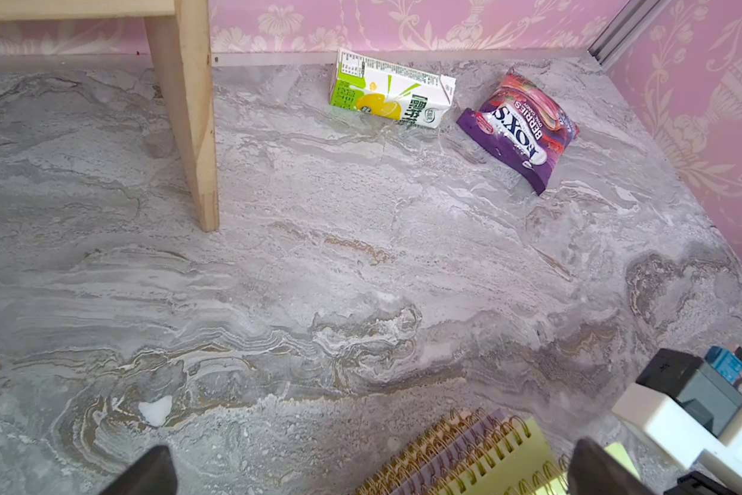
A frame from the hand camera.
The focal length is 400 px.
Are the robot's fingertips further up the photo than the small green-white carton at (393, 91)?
No.
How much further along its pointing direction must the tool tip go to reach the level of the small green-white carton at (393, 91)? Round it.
About 0.40 m, forward only.
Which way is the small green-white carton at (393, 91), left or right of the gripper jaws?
Going by the photo, right.
